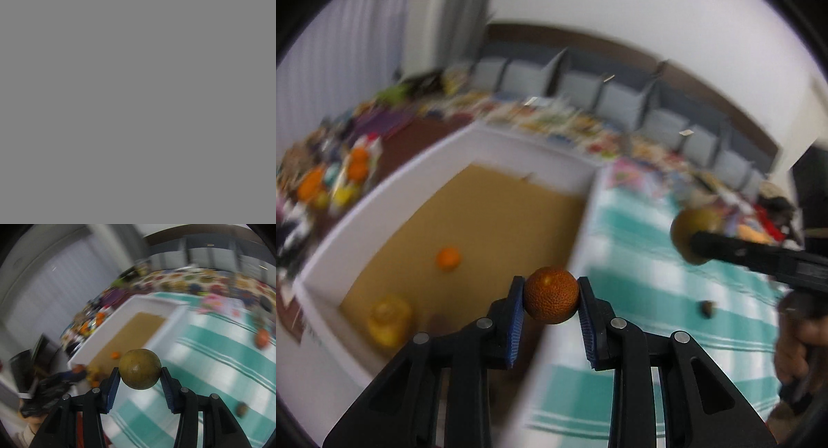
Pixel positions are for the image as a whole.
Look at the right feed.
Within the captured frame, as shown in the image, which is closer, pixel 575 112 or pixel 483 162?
pixel 483 162

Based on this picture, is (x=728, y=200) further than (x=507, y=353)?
Yes

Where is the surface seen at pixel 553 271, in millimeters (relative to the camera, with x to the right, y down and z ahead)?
(2, 23, 108)

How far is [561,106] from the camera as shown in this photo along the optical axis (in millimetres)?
1054

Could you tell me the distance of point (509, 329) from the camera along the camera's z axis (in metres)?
0.073

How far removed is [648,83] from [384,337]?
4.974ft

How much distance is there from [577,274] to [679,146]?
1.303 m

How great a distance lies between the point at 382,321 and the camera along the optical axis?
167 mm

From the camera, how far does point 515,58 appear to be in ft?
3.391

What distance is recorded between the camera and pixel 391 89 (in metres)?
0.911

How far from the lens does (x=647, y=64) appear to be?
974 millimetres

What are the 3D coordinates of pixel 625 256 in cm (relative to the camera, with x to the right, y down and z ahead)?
(14.3, 5.4, 38.2)

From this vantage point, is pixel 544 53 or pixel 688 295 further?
pixel 544 53

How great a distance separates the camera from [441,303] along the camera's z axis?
251 millimetres

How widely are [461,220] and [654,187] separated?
1.583 feet

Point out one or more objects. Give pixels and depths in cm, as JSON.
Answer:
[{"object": "box", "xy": [517, 149], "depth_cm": 43.0}, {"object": "small orange fruit", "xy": [448, 258], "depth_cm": 28.1}, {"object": "yellow fruit", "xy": [388, 318], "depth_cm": 17.3}, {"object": "small dark fruit", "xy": [707, 307], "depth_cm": 31.2}, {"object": "green fruit", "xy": [689, 234], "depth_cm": 13.0}]

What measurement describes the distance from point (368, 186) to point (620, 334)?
2.093ft

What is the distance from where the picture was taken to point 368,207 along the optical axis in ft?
0.727
